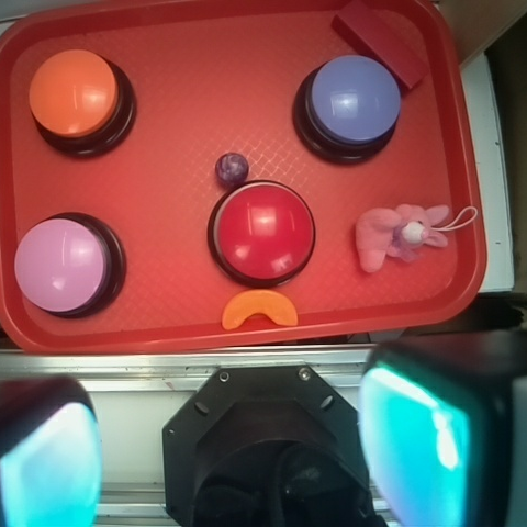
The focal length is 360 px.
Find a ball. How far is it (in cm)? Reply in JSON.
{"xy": [231, 168], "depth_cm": 27.7}
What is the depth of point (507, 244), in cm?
31.2
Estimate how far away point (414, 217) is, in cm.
27.4
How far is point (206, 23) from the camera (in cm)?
30.8
